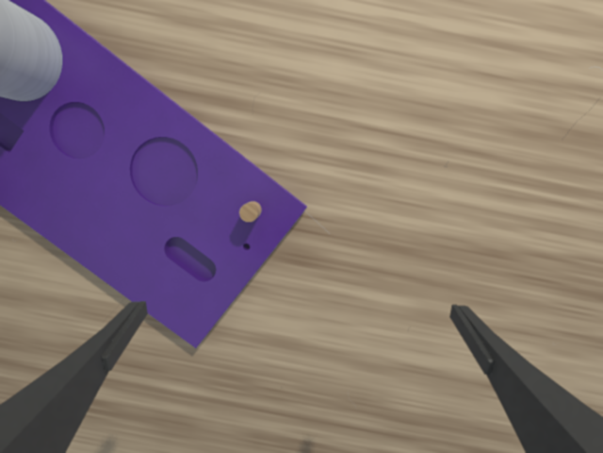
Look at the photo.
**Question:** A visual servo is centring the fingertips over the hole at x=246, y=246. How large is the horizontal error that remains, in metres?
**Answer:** 0.03 m

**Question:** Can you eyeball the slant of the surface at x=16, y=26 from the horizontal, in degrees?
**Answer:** 90°

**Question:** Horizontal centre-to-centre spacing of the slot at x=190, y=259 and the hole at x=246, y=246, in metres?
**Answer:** 0.03 m

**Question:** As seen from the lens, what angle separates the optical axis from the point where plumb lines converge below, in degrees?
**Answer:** 8°

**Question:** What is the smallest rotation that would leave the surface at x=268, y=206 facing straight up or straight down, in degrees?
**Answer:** 0°

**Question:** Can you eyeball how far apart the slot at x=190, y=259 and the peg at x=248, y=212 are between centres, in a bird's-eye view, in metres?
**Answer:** 0.05 m

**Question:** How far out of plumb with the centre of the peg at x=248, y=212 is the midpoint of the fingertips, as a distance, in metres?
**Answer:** 0.04 m

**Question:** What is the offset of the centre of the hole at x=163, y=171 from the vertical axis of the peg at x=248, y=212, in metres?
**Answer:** 0.05 m

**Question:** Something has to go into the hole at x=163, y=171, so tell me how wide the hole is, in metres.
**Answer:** 0.04 m

